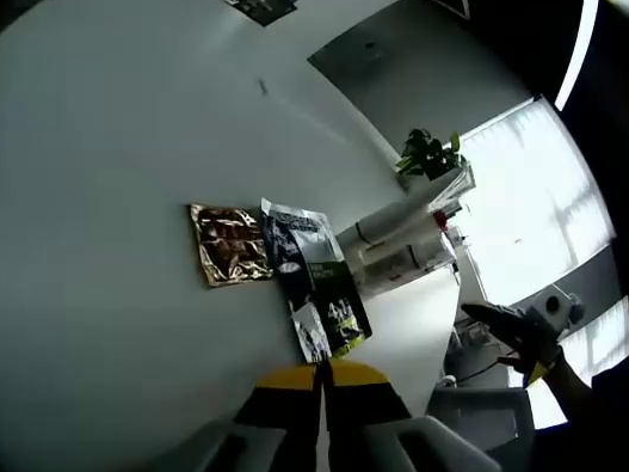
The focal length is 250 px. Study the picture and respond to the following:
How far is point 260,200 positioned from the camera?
0.237m

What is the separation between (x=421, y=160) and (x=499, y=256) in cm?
175.7

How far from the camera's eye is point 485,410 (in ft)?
0.919

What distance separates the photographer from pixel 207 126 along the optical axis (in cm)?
22.0

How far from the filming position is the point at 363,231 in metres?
0.297

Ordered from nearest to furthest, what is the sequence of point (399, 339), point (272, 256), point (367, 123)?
point (272, 256), point (399, 339), point (367, 123)

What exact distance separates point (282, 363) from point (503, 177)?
107.41 inches

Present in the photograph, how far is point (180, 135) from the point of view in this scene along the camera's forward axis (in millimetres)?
187

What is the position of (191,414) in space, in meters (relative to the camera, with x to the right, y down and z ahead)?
(-0.067, 0.095, 0.099)

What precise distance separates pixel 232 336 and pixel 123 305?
0.237ft

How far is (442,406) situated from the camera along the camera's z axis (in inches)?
12.99

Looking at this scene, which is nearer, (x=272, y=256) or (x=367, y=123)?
(x=272, y=256)

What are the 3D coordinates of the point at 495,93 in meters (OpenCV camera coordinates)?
(1.974, -1.589, 1.894)

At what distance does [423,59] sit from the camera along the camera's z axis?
230.4 centimetres

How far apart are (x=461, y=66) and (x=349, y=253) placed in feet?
10.328

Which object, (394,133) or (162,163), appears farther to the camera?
(394,133)

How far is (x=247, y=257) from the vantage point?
18.8 centimetres
